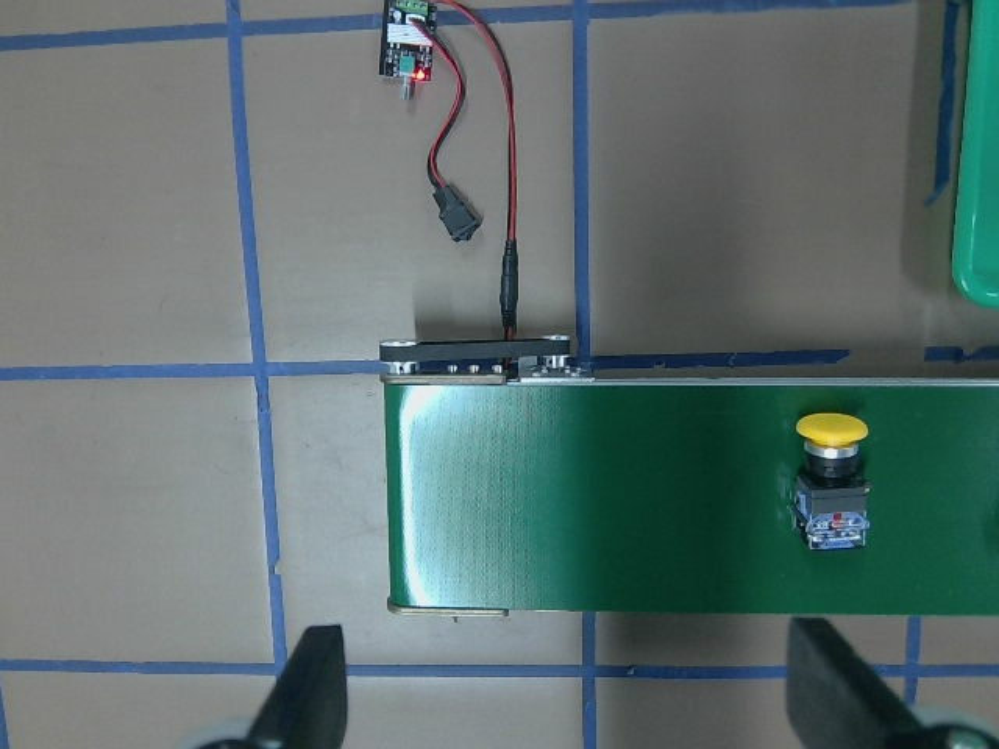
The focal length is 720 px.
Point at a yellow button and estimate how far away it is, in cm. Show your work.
Pixel: (831, 429)
Endpoints: (798, 430), (867, 430)
Size in the image = 867 - 798 = 69 px
Real size ~ 3.9 cm
Distance from the camera = focal length * real size / size in the image = 720 * 3.9 / 69 = 40.7 cm
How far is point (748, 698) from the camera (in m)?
0.549
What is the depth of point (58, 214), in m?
0.530
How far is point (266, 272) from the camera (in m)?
0.527
